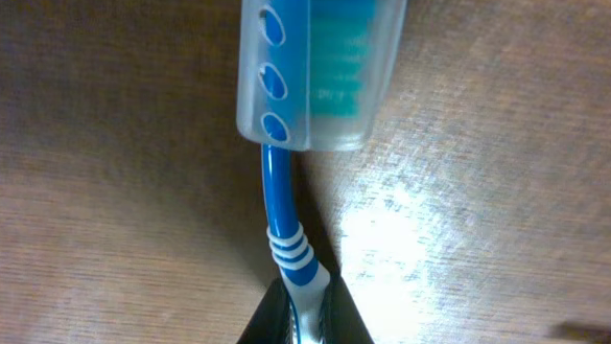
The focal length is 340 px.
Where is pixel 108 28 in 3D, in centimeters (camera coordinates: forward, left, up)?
(6.3, 3.7, 2.7)

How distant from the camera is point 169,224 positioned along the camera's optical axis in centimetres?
8.6

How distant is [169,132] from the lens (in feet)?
0.241

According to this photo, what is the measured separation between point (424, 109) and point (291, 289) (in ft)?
0.170

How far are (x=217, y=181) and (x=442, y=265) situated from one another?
65mm

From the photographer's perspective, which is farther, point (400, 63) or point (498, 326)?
point (498, 326)

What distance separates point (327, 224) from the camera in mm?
87

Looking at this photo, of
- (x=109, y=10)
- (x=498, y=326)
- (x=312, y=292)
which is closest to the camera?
(x=109, y=10)

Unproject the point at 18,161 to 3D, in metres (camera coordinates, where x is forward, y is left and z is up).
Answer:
(0.077, 0.067, 0.002)

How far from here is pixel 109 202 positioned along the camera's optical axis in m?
0.083

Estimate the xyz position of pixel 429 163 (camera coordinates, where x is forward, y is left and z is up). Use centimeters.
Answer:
(7.8, -2.8, 0.2)

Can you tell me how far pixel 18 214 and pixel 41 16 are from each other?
52 mm

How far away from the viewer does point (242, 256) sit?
0.302 ft

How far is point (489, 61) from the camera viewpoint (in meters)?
0.067

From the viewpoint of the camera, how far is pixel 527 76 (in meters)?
0.069

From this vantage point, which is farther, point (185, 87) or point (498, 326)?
point (498, 326)

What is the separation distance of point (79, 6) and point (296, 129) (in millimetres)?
46

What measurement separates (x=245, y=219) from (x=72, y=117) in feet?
0.147

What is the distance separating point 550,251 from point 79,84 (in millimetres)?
122

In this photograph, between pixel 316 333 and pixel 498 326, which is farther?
pixel 498 326

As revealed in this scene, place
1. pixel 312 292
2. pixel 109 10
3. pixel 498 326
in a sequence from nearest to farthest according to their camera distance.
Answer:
pixel 109 10 < pixel 312 292 < pixel 498 326

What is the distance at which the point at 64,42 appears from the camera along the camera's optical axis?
64mm

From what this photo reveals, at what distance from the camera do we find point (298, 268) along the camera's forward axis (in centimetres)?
8.2
